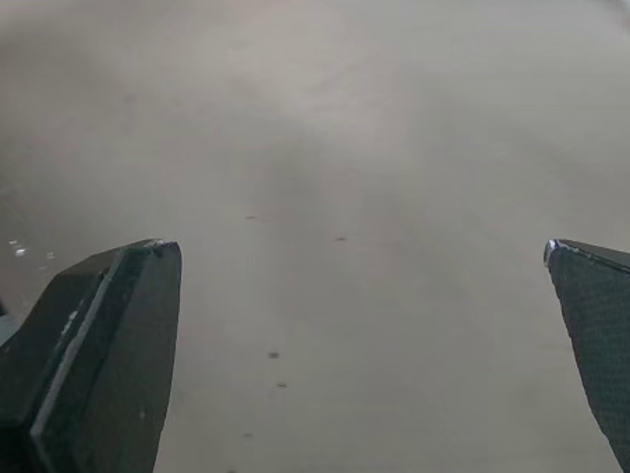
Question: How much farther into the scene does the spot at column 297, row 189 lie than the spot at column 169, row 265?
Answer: 3 inches

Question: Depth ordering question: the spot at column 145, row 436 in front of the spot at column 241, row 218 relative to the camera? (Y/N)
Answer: Y

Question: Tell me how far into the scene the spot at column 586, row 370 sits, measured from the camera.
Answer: 4 inches

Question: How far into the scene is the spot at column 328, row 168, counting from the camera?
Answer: 7 inches

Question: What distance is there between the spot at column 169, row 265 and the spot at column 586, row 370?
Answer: 3 inches

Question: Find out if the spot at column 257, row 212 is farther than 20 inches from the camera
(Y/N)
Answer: N

